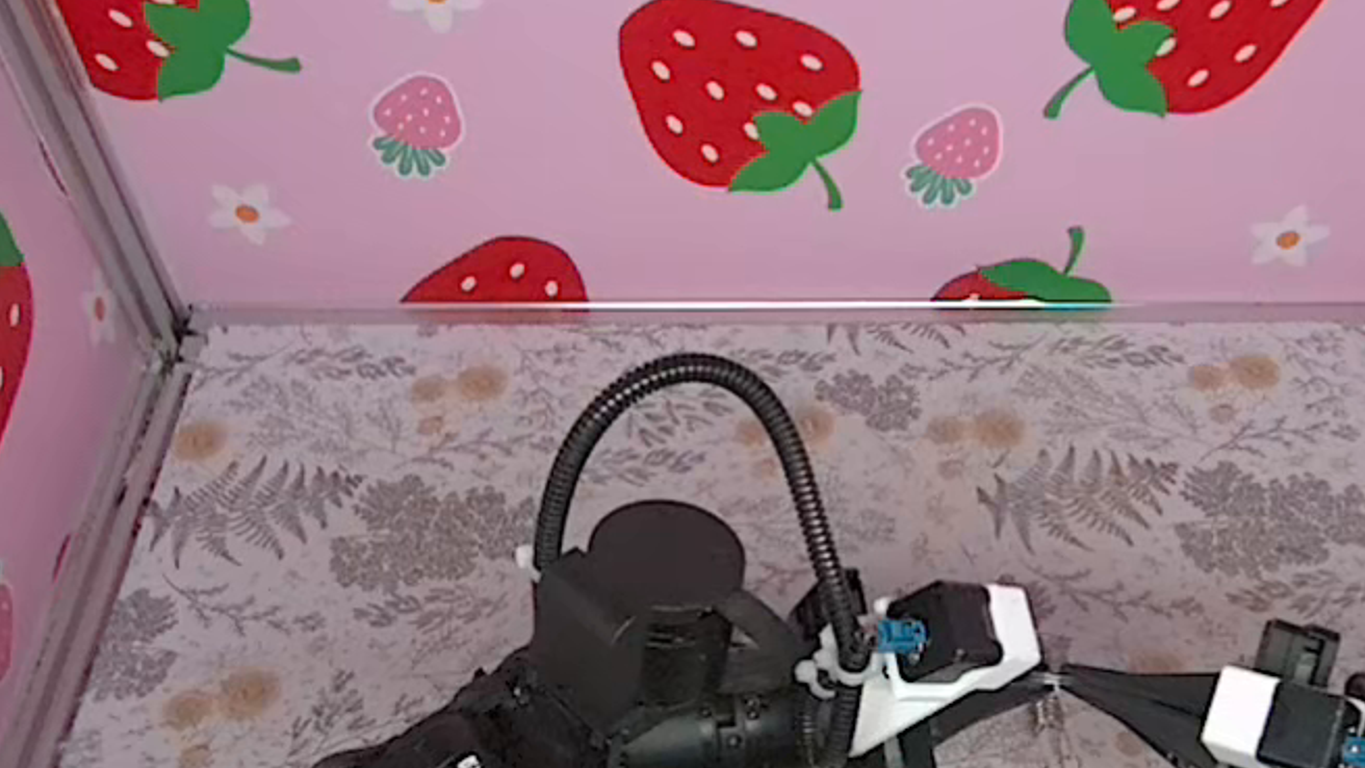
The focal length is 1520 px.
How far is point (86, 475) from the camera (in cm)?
118.6
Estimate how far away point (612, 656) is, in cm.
51.8
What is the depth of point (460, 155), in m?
1.162
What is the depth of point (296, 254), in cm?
123.5
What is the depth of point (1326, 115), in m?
1.138
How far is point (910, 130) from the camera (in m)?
1.151
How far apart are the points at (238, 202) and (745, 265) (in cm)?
40.3
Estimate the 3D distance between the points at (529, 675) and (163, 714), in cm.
56.4
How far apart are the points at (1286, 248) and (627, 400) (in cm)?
87.6
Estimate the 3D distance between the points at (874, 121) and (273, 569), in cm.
54.7
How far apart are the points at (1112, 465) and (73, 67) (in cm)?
80.7
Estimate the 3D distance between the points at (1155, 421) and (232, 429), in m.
0.713
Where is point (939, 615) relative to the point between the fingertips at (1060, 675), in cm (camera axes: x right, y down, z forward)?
-6.2, -3.8, -11.5
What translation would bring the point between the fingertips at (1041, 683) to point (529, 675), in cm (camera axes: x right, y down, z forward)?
-20.4, -1.8, -10.2
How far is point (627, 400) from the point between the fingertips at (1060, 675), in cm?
25.5
